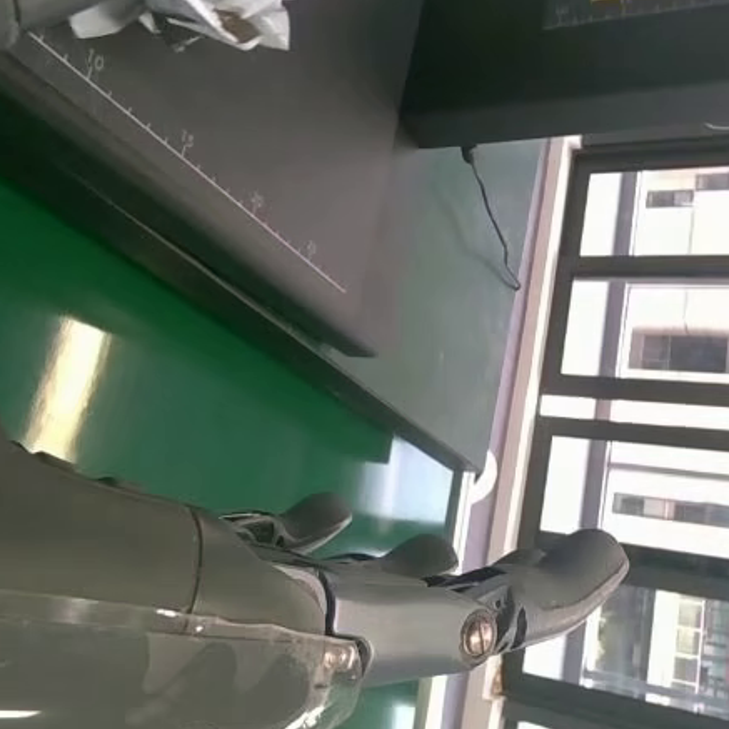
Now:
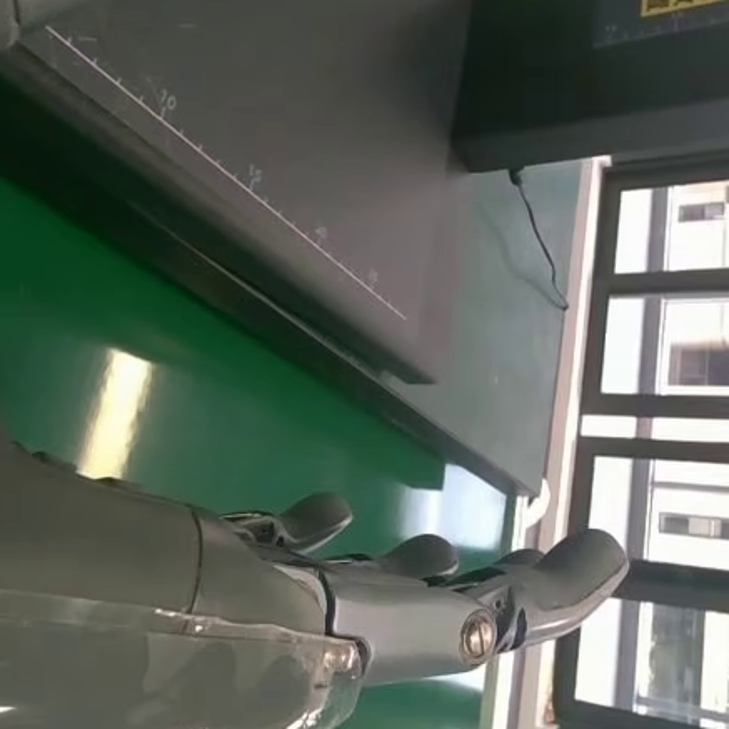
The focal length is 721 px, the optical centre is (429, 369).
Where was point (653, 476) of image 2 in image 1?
[609, 457]
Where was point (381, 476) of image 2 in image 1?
[327, 449]
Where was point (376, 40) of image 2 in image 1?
[323, 11]
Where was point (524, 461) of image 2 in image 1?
[468, 437]
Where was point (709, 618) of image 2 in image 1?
[660, 596]
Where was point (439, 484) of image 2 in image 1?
[385, 458]
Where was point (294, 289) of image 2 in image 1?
[230, 258]
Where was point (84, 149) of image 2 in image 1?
[8, 108]
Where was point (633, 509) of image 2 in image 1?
[588, 489]
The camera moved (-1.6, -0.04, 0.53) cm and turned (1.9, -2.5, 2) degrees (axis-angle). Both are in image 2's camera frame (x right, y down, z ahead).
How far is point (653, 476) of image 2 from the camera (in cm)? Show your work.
Same point in image 1: (609, 457)
Lens distortion: small
With the camera's turn undone = (609, 457) rotated by (-1.9, 2.5, -2) degrees = (647, 476)
Parallax in x = 647 − 653 = -6 px, too small to triangulate
Estimated depth ≈ 265.5 cm
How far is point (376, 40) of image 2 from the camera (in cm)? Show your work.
Same point in image 1: (323, 11)
Lens distortion: small
With the camera's turn undone = (323, 11) rotated by (-1.9, 2.5, -2) degrees = (345, 46)
Parallax in x = 345 − 376 = -31 px
Pixels from centre = 345 − 429 = -84 px
Depth = (focal length × move right − pixels from centre × move ahead) / parallax = (721 × (-1.6) − (-84) × 0.53) / (-31) = (-1153.6 − (-44.52)) / (-31) = -1109.08 / (-31) = 35.8 cm
